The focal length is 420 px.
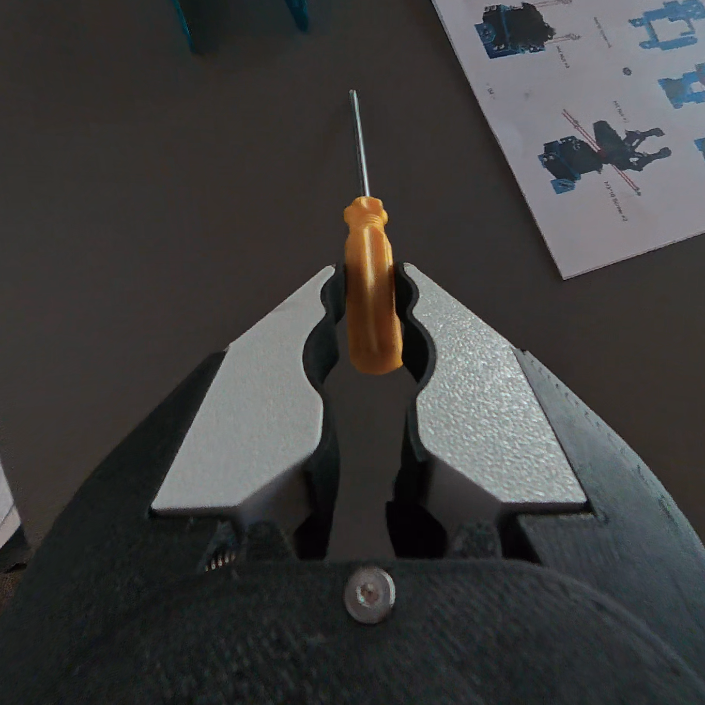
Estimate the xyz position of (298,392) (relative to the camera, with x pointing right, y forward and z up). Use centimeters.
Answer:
(-1.1, 8.6, -0.7)

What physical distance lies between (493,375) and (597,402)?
0.12 metres

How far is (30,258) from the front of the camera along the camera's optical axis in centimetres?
16.5

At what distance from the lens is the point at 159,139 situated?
177 mm

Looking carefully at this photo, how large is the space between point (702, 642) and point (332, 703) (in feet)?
0.14

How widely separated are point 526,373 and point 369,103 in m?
0.17

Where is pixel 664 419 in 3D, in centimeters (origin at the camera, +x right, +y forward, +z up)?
(13.6, 17.8, -2.8)

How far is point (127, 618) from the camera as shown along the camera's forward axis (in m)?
0.06

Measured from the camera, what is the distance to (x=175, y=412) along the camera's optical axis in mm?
84

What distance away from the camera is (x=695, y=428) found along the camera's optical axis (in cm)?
17.9

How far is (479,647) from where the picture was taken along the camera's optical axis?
0.05 m

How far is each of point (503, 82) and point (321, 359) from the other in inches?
7.54

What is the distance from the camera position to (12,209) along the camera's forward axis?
16.7 centimetres

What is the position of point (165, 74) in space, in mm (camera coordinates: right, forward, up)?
(-85, 181, 129)

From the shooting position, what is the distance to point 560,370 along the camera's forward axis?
0.18 meters

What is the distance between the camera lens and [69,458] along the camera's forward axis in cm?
15.6

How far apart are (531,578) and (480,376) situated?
1.61 inches
